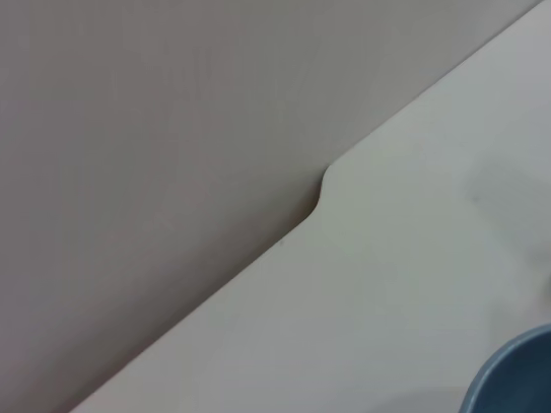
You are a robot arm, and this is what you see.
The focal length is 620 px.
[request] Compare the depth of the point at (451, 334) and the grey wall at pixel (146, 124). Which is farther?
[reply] When the point at (451, 334) and the grey wall at pixel (146, 124) are compared by camera distance, the farther is the point at (451, 334).
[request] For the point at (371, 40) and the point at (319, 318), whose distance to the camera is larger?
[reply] In this photo, of the point at (371, 40) and the point at (319, 318), the more distant one is the point at (371, 40).
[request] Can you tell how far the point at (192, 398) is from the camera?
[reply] The point at (192, 398) lies at roughly 32.8 cm from the camera.
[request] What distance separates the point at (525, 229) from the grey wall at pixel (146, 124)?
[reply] The grey wall at pixel (146, 124) lies at a distance from the point at (525, 229) of about 25.7 cm.
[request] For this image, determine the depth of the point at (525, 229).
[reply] The point at (525, 229) has a depth from the camera of 41.0 cm.
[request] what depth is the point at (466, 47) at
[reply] Along the camera's viewing axis, the point at (466, 47) is 55.6 cm out.
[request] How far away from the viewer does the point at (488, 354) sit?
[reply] The point at (488, 354) is at a depth of 34.1 cm.
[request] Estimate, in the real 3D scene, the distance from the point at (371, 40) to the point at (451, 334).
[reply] As the crow flies, the point at (371, 40) to the point at (451, 334) is 20.6 cm.
